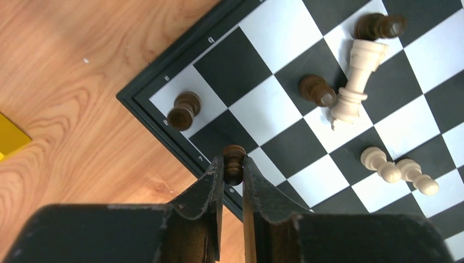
Jaw opening for the dark brown pawn at (187, 103)?
Answer: 0.012 meters
What's the depth to the chessboard at (260, 43)?
Answer: 0.139 meters
